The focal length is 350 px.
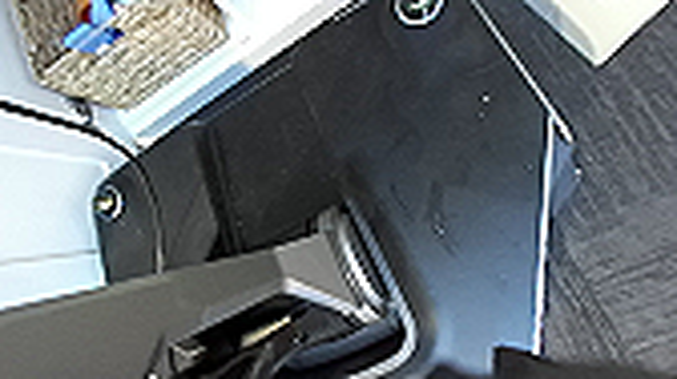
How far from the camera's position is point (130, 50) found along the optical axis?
641mm

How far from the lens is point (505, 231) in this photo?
1.198ft

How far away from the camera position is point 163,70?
722 mm

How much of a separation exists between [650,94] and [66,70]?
99.7 cm

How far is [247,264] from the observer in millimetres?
229

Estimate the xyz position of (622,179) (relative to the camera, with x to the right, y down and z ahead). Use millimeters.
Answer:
(485, -22, 575)

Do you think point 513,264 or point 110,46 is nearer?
point 513,264

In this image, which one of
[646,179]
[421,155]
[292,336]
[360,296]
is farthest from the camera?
[646,179]

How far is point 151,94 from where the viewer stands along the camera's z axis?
2.538ft

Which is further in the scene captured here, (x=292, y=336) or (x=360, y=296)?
(x=360, y=296)

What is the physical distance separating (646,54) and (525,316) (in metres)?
0.528

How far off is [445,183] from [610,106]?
415 mm

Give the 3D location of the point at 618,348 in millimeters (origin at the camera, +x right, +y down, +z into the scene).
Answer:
(473, 254, 568)

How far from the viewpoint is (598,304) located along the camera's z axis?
1.900 feet

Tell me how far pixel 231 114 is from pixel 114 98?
342 millimetres

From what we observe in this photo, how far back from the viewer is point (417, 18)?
0.425m

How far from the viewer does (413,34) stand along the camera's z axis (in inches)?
16.97

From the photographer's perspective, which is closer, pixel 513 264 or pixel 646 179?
pixel 513 264

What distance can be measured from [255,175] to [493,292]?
0.346m

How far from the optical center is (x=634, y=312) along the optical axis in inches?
22.16

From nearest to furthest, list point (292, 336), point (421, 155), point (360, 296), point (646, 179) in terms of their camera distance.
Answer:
point (292, 336) → point (360, 296) → point (421, 155) → point (646, 179)

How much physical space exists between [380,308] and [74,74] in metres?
0.675

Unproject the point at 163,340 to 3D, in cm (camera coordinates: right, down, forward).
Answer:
(-6.9, 6.2, 14.6)
